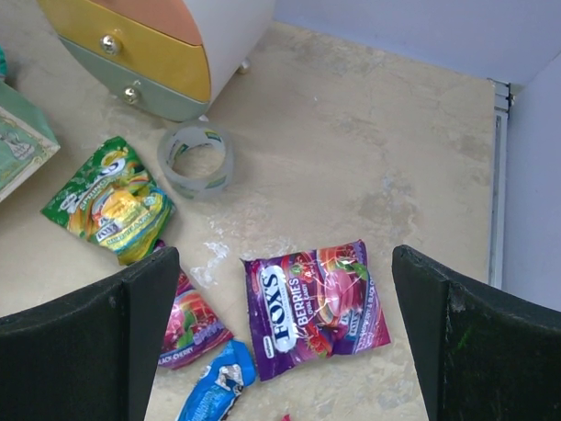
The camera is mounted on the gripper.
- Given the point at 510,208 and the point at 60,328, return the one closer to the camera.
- That's the point at 60,328.
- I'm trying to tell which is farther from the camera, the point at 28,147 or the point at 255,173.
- The point at 255,173 is farther.
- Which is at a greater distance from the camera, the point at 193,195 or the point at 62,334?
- The point at 193,195 is deeper.
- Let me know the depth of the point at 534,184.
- Roughly 19.9 inches from the viewpoint.
